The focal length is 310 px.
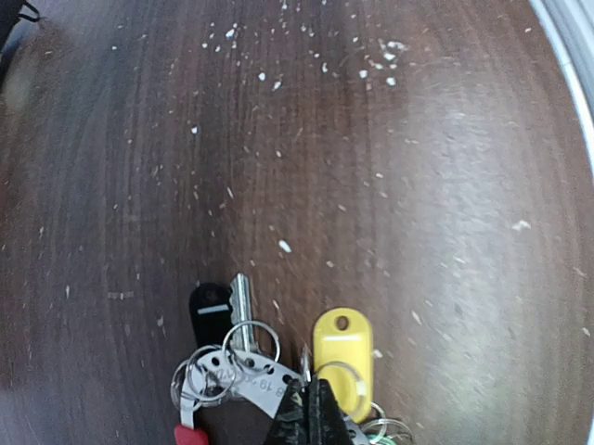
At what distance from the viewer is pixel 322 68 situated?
0.438ft

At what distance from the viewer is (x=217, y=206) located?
13.2cm

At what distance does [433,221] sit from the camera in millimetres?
119

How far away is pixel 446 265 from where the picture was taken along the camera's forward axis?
0.379 ft

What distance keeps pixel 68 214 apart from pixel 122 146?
5.4 centimetres

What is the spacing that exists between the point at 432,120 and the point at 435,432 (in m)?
0.136

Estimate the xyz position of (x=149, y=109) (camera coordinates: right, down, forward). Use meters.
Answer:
(-0.084, -0.066, 0.145)

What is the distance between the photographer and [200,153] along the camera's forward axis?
0.449 ft

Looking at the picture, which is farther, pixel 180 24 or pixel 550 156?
pixel 180 24

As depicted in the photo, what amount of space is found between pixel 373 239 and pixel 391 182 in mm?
25

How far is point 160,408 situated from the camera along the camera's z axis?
125 millimetres

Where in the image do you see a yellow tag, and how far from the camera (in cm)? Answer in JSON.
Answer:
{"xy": [342, 356], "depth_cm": 11.5}

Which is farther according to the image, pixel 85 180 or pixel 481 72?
pixel 85 180

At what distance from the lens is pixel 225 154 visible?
135mm

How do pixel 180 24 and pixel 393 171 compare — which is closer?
pixel 393 171

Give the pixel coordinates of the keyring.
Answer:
(258,387)

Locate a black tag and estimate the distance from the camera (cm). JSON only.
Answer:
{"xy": [212, 312], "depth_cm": 12.5}

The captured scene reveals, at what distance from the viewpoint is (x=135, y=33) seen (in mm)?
158

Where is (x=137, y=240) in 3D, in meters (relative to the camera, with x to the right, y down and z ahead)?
(-0.082, 0.004, 0.137)

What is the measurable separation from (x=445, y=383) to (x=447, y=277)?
4.5cm

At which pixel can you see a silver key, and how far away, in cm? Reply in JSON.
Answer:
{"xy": [242, 300], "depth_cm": 12.4}
